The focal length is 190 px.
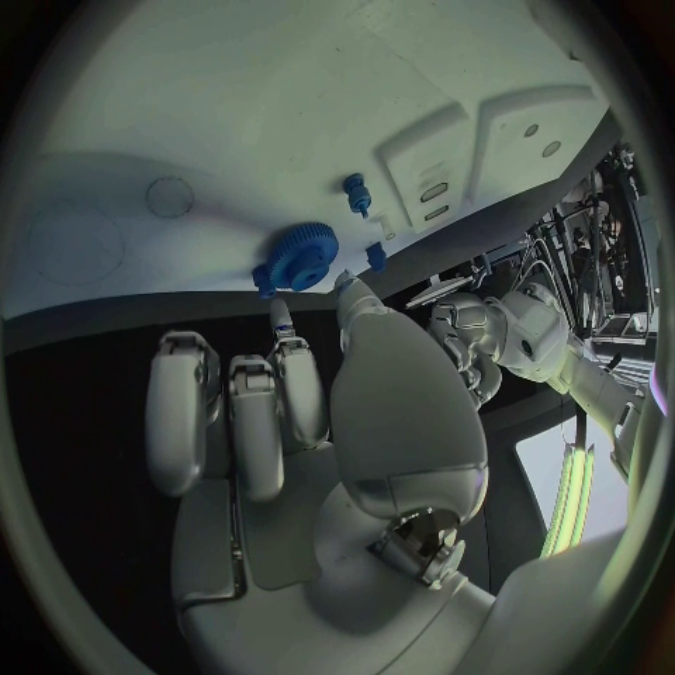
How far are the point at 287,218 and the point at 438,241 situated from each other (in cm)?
24.6

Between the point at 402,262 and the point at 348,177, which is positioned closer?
the point at 348,177

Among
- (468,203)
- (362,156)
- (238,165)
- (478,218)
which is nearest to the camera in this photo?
(238,165)

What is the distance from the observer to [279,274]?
145 millimetres

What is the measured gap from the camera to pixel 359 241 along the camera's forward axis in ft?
0.59

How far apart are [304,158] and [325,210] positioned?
4.6 cm

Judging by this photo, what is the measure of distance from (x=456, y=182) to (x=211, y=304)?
255mm

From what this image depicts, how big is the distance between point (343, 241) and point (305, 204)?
0.226 feet

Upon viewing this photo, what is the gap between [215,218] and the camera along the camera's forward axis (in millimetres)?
85

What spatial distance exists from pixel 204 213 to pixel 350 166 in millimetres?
81

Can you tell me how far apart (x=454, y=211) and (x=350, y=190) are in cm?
12.7

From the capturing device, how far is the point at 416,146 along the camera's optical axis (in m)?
0.07

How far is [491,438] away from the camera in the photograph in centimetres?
167.1

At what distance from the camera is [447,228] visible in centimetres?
21.3

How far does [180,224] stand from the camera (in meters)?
0.07

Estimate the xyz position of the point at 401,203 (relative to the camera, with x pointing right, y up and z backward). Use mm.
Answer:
(57, 88, -136)

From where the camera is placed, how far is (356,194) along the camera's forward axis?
0.10 m

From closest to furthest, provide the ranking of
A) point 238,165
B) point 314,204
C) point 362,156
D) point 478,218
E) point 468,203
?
point 238,165 < point 362,156 < point 314,204 < point 468,203 < point 478,218

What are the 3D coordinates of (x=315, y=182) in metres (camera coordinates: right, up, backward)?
(-0.009, 0.069, -0.092)

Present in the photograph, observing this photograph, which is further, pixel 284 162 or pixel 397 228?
pixel 397 228

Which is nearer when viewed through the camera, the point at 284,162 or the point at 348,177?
the point at 284,162

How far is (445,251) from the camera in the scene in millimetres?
317

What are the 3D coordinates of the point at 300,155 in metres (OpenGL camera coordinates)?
(-0.015, 0.068, -0.072)
